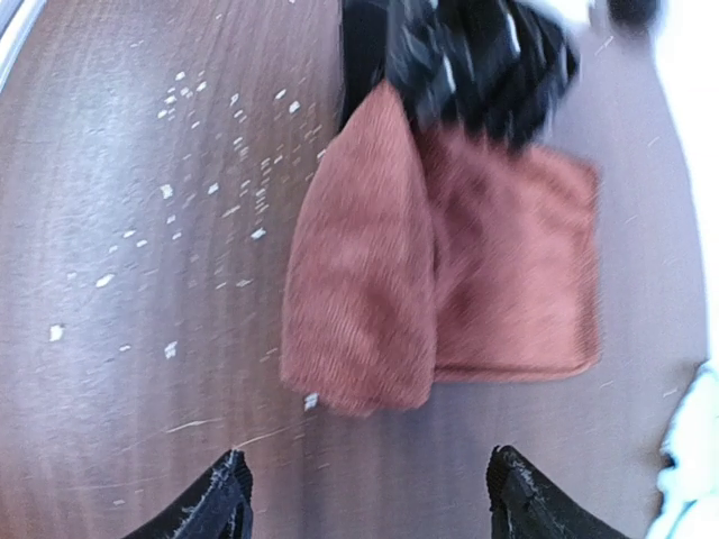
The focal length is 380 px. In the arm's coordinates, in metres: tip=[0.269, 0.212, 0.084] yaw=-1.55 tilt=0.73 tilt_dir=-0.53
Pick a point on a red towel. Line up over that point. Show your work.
Red towel: at (443, 261)
Where the gripper would land: (301, 420)
Error right in the image ≈ 0.069 m
Error up in the image ≈ 0.075 m
Image right, in the arm's axes = (cos(yaw), sin(yaw)) = (cos(-1.55), sin(-1.55)) = (0.021, -1.000)
Image up, in the arm's axes = (-sin(yaw), cos(yaw)) = (1.000, 0.021)
Move = error right × image right + error up × image up = 0.069 × (0.021, -1.000) + 0.075 × (1.000, 0.021) = (0.076, -0.067) m
Target = tip + move = (0.269, 0.212) + (0.076, -0.067) = (0.345, 0.145) m
Length of the move = √(0.076² + (-0.067)²) = 0.101 m
Lined up before the move (within 0.02 m)? 0.101 ≥ 0.02, so no
